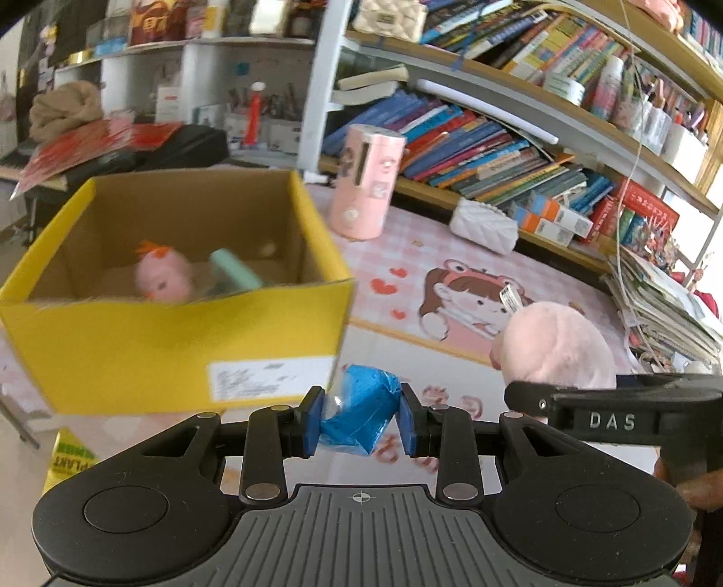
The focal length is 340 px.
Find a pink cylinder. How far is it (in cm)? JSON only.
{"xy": [373, 151], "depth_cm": 40.8}
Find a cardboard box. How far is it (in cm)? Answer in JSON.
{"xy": [99, 349], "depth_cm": 15.9}
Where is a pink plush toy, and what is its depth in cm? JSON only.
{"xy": [164, 274], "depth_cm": 27.1}
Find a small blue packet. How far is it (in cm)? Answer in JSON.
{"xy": [367, 402], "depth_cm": 12.2}
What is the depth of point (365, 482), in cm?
21.9
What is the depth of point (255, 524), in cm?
5.0
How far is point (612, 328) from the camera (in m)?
0.490
